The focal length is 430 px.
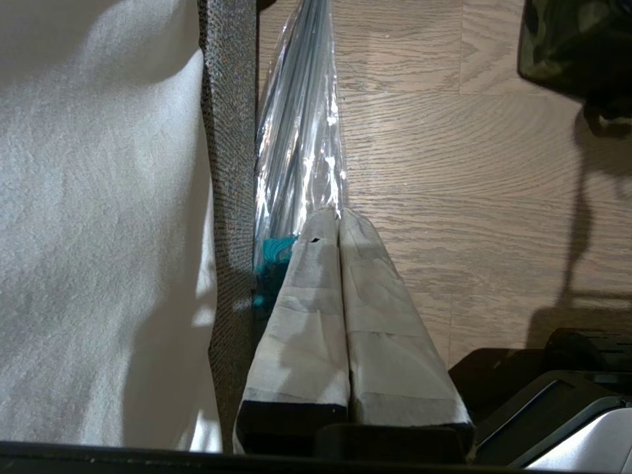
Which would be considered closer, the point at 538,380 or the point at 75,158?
the point at 75,158

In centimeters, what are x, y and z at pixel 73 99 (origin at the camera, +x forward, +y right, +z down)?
(11.2, -6.5, -3.7)

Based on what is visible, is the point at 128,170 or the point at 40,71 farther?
the point at 128,170

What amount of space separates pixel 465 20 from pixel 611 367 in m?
0.44

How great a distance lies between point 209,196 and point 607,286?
22.39 inches

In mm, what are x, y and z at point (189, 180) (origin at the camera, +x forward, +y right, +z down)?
(189, -57, -25)

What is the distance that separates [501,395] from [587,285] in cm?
18.5

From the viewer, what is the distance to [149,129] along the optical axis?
0.16 meters

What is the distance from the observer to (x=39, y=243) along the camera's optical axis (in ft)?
0.31

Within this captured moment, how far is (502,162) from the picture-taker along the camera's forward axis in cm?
57.1

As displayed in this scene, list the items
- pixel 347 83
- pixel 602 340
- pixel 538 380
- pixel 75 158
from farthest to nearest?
pixel 347 83, pixel 602 340, pixel 538 380, pixel 75 158

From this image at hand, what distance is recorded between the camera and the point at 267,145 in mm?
520

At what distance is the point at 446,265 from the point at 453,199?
3.44 inches

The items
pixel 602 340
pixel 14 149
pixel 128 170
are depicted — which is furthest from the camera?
pixel 602 340

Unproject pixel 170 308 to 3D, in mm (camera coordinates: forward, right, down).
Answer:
(159, -56, 27)

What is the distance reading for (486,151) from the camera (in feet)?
1.87

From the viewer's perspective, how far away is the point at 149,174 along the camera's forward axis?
15.0cm

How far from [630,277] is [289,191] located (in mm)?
462

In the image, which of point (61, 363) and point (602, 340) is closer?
point (61, 363)

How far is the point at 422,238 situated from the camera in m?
0.57

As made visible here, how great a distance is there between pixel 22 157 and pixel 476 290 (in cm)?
56.5

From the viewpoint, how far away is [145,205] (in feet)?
0.47

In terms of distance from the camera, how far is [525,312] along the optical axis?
578mm
